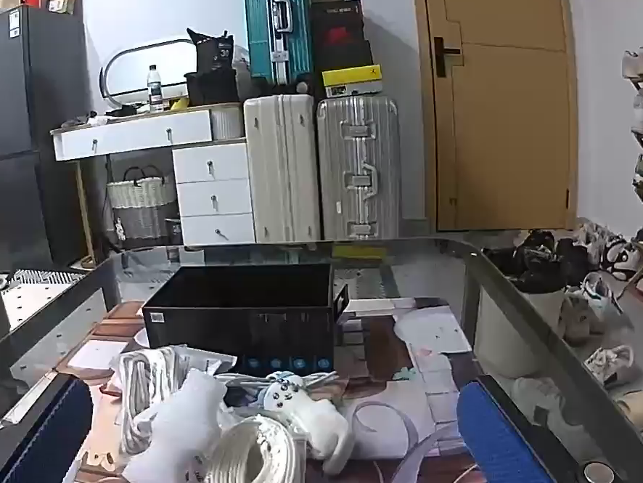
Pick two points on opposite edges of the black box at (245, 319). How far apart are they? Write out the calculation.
Physical size: about 17.6 cm
Edges: (144, 323), (336, 317)
Size in pixels = sqrt((336 - 144)^2 + (323 - 317)^2) = 192 px
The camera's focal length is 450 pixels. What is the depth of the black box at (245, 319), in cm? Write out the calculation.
Depth = focal length * physical size / size in pixels = 450 * 17.6 / 192 = 41.3 cm
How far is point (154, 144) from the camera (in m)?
1.916
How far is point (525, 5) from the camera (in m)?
1.851
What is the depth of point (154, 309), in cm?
39.5
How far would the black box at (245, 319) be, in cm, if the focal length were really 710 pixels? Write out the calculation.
Depth = focal length * physical size / size in pixels = 710 * 17.6 / 192 = 65.1 cm
